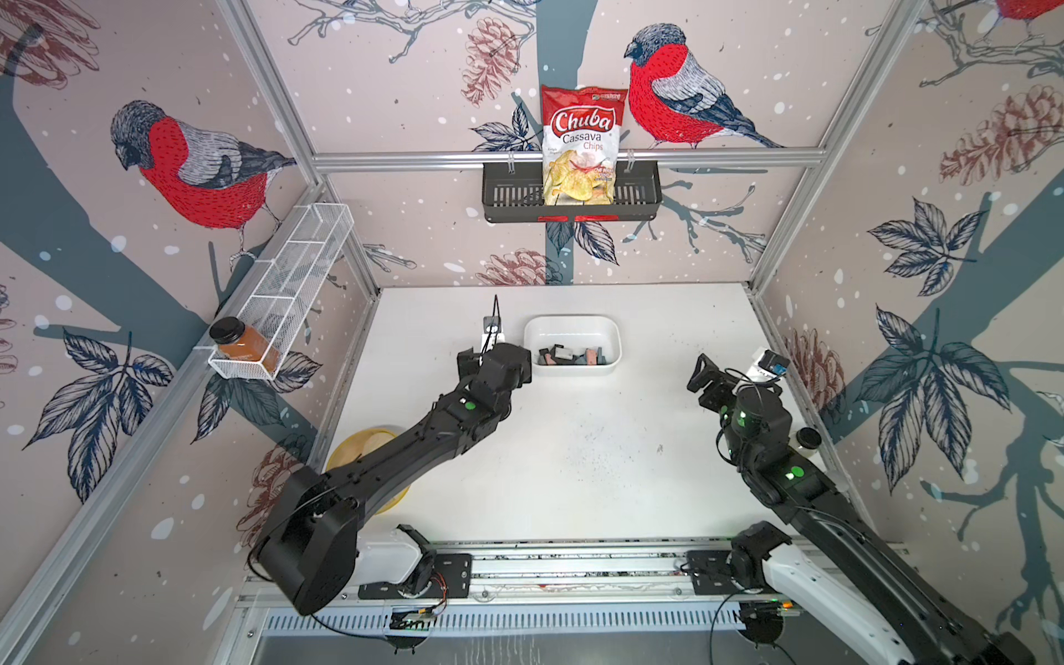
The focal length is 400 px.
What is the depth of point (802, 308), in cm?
110.0
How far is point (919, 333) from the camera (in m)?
0.738
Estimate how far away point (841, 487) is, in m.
0.741
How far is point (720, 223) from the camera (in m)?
1.148
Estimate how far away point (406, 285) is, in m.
1.265
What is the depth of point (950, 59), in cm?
67.0
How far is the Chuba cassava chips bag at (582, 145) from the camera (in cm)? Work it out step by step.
Actual size ≈ 16.8 cm
Endpoints: (543, 145), (620, 145)
Apparent size = 620 − 543 = 77 px
Distance = focal length × actual size / apparent size = 400 × 16.8 / 77 = 87.3 cm
